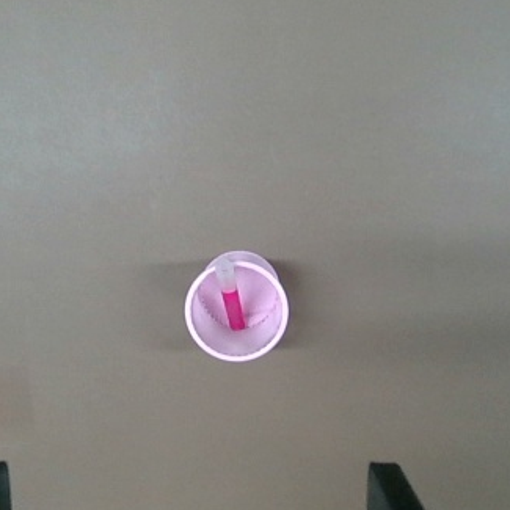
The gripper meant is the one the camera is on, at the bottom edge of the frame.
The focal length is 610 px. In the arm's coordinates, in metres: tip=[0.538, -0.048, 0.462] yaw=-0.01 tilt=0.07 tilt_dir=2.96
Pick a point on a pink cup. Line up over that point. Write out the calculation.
Pink cup: at (211, 324)
Where the gripper would land: (247, 300)
Offset right in the image ≈ -0.035 m
Offset up in the image ≈ -0.019 m
Image right, in the arm's axes = (cos(yaw), sin(yaw)) = (cos(-0.01), sin(-0.01)) = (1.000, -0.010)
Image up, in the arm's axes = (-sin(yaw), cos(yaw)) = (0.010, 1.000)
Move = offset right × image right + offset up × image up = -0.035 × (1.000, -0.010) + (-0.019) × (0.010, 1.000) = (-0.035, -0.019) m
Target = tip + move = (0.538, -0.048) + (-0.035, -0.019) = (0.503, -0.067) m
Distance to move = √((-0.035)² + (-0.019)²) = 0.040 m
Lined up before moving (within 0.02 m)? 0.040 ≥ 0.02, so no
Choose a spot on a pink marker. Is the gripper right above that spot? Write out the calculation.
Pink marker: at (225, 269)
Where the gripper would land: (247, 300)
Offset right in the image ≈ -0.015 m
Offset up in the image ≈ 0.038 m
Image right, in the arm's axes = (cos(yaw), sin(yaw)) = (cos(-0.01), sin(-0.01)) = (1.000, -0.010)
Image up, in the arm's axes = (-sin(yaw), cos(yaw)) = (0.010, 1.000)
Move = offset right × image right + offset up × image up = -0.015 × (1.000, -0.010) + 0.038 × (0.010, 1.000) = (-0.015, 0.038) m
Target = tip + move = (0.538, -0.048) + (-0.015, 0.038) = (0.523, -0.010) m
Distance to move = √((-0.015)² + 0.038²) = 0.041 m
Lined up (within 0.02 m)? 0.041 ≥ 0.02, so no
